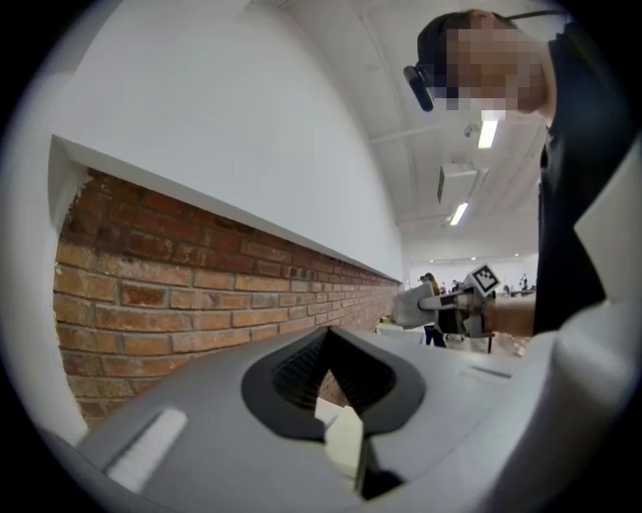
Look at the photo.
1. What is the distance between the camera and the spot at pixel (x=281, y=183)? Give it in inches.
16.1 inches
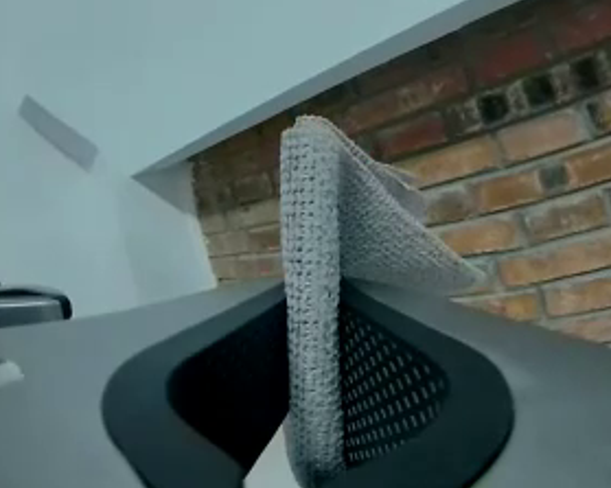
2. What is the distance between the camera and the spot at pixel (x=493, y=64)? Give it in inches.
14.3 inches
